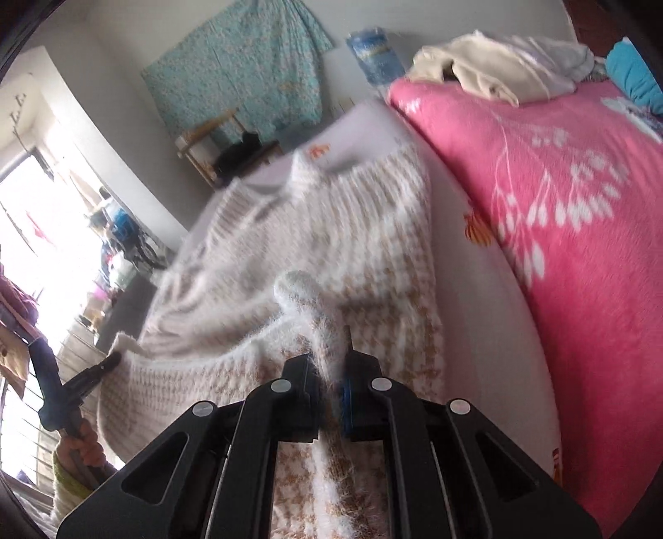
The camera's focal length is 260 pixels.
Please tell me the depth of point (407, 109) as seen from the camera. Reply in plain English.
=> Roughly 0.4 m from the viewpoint.
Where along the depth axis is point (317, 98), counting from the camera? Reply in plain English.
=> Close to 1.4 m.
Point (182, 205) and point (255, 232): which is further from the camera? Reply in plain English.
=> My answer is point (182, 205).
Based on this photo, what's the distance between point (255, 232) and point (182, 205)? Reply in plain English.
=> It's about 1.6 m.
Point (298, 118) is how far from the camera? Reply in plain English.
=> Roughly 1.6 m from the viewpoint.
